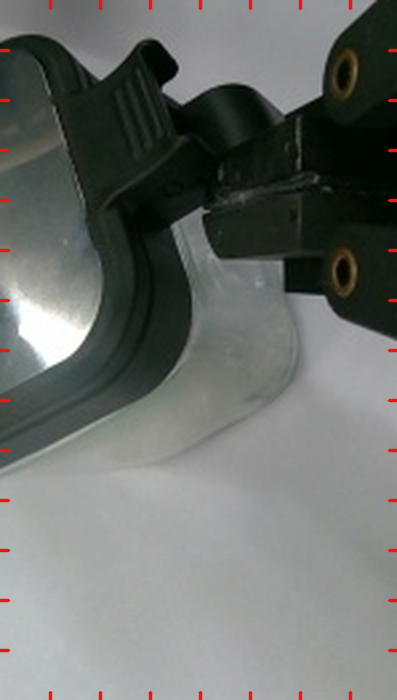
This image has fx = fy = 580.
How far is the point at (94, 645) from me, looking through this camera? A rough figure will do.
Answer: The depth is 7 inches.
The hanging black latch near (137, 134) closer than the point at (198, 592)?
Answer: Yes.
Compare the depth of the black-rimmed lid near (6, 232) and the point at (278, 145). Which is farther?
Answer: The black-rimmed lid near (6, 232) is the more distant one.
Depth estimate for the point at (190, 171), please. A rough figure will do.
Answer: I'd say 3 inches.
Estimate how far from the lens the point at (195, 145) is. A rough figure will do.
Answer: The depth is 3 inches.
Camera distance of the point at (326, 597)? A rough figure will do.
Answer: The point at (326, 597) sits about 6 inches away.
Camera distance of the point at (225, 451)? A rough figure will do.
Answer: 7 inches or so.
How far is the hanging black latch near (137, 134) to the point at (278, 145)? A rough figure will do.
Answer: It's about 1 inch.
